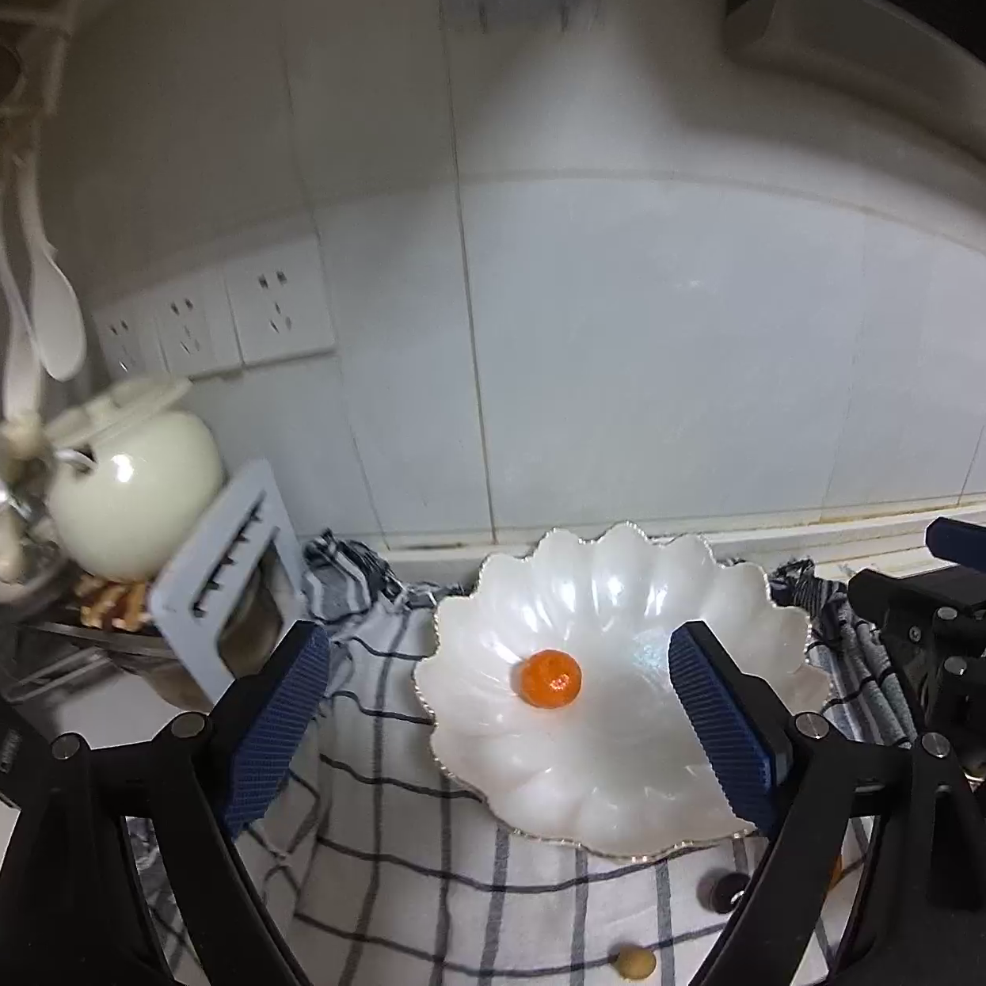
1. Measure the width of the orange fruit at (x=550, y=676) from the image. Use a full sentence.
Side to side, the width of the orange fruit at (x=550, y=676) is about 46 millimetres.
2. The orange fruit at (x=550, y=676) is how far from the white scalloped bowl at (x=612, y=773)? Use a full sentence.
The white scalloped bowl at (x=612, y=773) and the orange fruit at (x=550, y=676) sit about 83 millimetres from each other.
